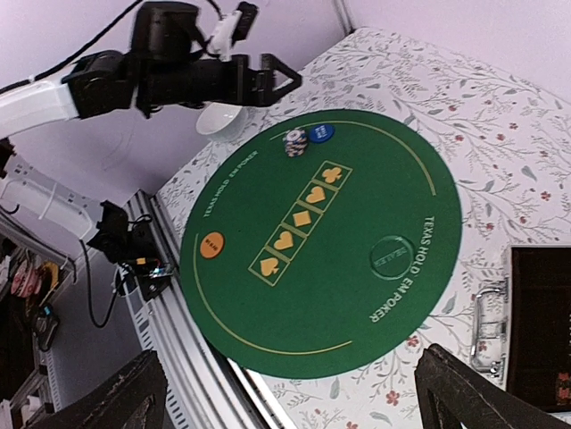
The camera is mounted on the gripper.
Weighing the surface at (494, 270) against the surface at (111, 278) for camera distance, the nearer is the surface at (494, 270).
Of the pair the surface at (245, 131) and the surface at (532, 334), the one farther out is the surface at (245, 131).
The depth at the surface at (62, 277) is 26.9 in.
The z-distance from the camera to the surface at (59, 61) is 17.2 in.
The segment joining the surface at (268, 44) and the surface at (494, 270) has a length of 27.2 in.
Relative to the camera, the surface at (268, 44) sits at a depth of 27.0 in.
